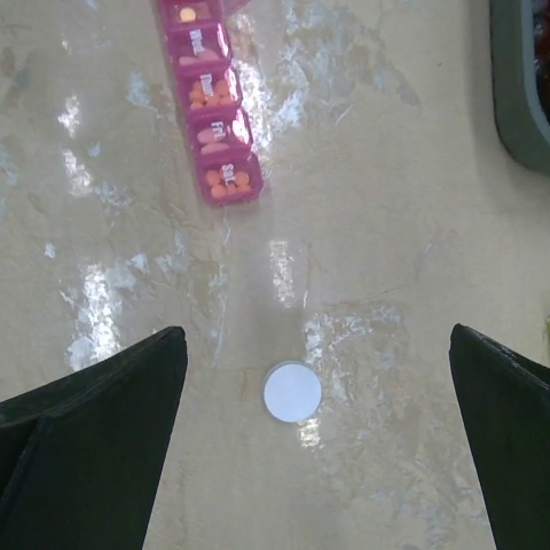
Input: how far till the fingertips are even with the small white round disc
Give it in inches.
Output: 2.1 inches
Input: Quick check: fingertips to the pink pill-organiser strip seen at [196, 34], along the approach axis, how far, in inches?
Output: 8.6 inches
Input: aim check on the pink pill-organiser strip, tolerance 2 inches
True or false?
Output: false
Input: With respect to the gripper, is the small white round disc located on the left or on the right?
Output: left
